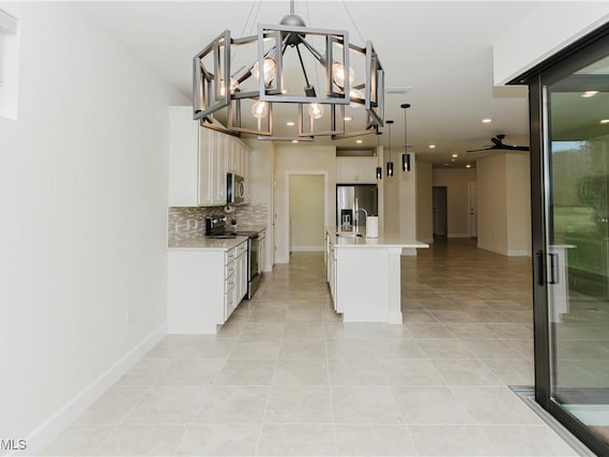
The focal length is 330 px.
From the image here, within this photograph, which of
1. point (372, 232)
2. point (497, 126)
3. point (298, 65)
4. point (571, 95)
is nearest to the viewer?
point (571, 95)

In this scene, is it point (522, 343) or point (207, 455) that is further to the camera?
point (522, 343)

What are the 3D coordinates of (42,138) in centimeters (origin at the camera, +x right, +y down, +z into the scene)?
(-142, -48, 174)

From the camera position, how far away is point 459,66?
3.16 m

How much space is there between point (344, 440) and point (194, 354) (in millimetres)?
1583

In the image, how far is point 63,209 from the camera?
6.16ft

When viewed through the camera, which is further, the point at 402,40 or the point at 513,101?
the point at 513,101

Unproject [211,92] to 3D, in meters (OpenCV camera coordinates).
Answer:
(-0.37, -0.53, 1.28)

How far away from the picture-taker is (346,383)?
7.74ft

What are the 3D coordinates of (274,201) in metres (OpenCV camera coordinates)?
(-0.65, -0.58, 7.09)

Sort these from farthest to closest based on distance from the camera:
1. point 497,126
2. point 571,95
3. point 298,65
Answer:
point 497,126, point 298,65, point 571,95

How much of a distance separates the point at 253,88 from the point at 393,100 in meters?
2.26

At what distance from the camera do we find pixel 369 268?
374 centimetres

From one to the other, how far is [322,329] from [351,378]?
3.47 ft

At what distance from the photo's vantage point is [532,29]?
7.02 feet

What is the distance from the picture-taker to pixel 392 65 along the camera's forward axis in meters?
3.12

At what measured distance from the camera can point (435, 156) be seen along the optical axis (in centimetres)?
969

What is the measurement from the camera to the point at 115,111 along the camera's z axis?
240 cm

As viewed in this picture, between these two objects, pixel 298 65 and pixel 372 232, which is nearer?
pixel 298 65

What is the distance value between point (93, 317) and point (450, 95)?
4299 mm

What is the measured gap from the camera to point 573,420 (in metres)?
1.88

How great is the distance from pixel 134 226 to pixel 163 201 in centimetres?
60

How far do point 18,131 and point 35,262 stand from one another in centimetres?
67
